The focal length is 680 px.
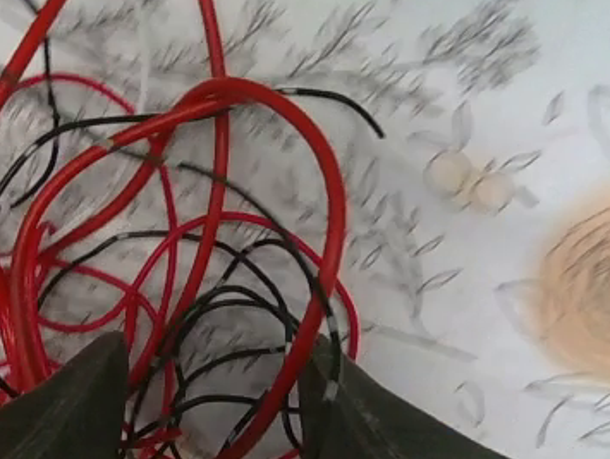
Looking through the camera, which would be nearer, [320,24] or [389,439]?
[389,439]

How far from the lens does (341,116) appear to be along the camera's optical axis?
0.511ft

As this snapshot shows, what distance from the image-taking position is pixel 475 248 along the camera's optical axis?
0.158 m

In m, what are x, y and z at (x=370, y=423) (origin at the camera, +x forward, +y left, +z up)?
(0.093, -0.009, -0.027)

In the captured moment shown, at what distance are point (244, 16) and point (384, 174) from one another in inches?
1.87

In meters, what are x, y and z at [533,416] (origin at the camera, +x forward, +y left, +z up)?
(0.163, -0.053, -0.044)

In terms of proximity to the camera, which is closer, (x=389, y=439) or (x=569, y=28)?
(x=389, y=439)

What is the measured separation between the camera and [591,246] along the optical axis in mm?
156

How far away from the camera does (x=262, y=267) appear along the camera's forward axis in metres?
0.162

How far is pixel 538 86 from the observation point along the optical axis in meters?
0.152

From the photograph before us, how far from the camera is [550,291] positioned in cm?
15.9

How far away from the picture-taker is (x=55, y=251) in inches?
6.47

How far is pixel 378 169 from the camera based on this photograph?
0.157 meters

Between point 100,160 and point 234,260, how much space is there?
0.041 meters

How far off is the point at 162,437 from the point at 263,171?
0.240ft

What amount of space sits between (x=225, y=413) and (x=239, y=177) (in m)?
0.059

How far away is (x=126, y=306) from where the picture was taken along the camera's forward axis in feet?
0.543

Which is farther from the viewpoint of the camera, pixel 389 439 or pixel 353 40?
pixel 353 40

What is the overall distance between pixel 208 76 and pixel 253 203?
0.031 m

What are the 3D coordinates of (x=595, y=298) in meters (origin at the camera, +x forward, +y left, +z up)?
(0.158, -0.064, -0.016)
